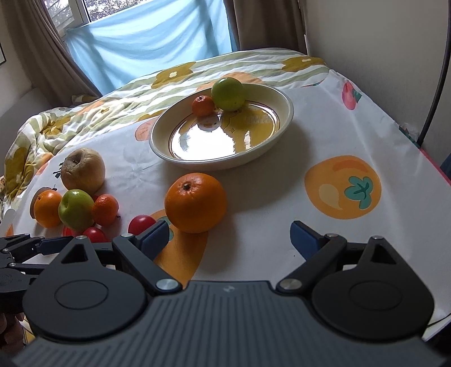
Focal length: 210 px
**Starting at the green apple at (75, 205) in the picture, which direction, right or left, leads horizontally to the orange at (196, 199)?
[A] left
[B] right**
[B]

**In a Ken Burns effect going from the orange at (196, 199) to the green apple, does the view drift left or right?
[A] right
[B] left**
[B]

